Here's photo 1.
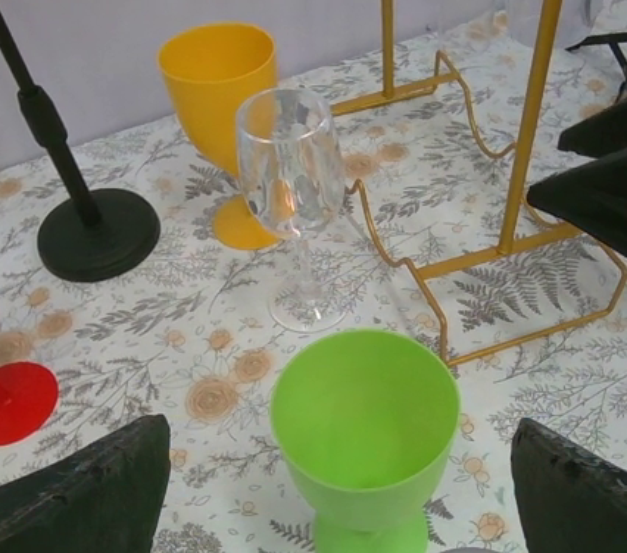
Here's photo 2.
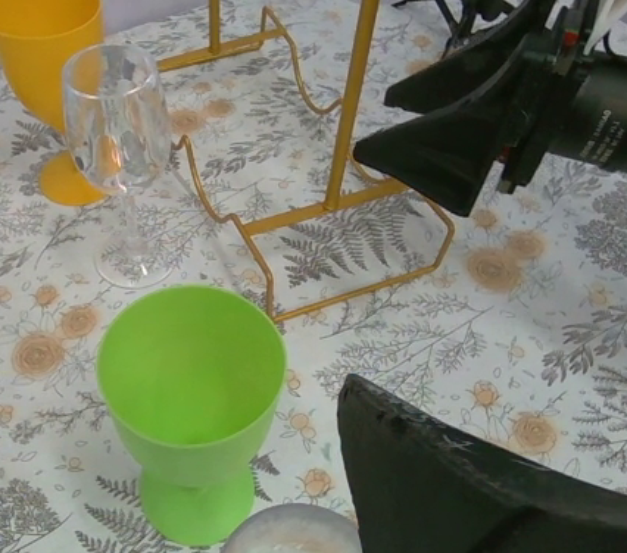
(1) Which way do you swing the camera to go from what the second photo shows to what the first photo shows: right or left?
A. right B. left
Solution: B.
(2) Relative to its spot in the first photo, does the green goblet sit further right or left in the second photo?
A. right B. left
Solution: B.
